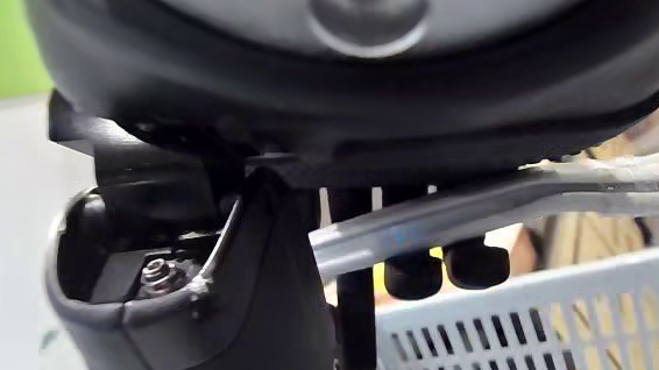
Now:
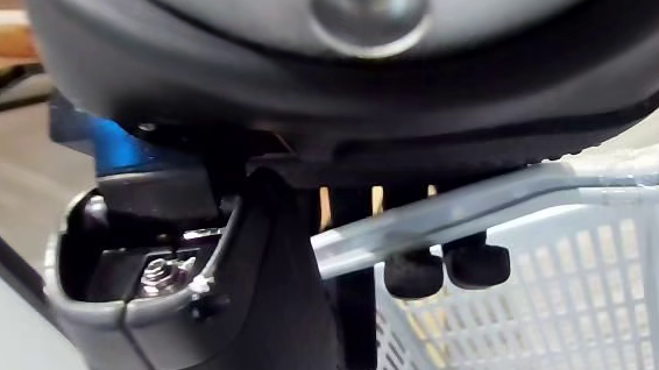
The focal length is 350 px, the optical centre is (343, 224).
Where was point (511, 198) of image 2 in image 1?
moved
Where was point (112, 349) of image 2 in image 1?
on the gripper
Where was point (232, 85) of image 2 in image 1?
on the gripper
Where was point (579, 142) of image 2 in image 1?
on the gripper
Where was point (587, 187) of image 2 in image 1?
moved
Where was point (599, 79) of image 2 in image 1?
on the gripper
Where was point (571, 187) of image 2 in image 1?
moved
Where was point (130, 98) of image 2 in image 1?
on the gripper
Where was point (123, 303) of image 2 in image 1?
on the gripper
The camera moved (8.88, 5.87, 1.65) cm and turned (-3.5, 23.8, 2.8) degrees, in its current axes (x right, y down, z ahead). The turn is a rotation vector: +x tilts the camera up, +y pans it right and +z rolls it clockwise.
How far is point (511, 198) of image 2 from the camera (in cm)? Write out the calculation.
Same point in image 1: it moved, so can't triangulate
Depth by eye: about 9.0 cm
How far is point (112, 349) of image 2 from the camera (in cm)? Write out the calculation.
Same point in image 1: it moves with the camera, so can't triangulate
Depth by eye: about 4.9 cm
